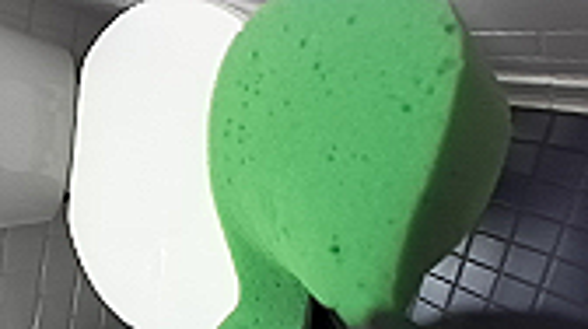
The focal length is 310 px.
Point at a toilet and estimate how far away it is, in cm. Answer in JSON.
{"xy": [36, 75], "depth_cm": 51.3}
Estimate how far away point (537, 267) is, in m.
0.47
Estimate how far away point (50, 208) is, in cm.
57.4
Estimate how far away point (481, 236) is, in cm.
52.5
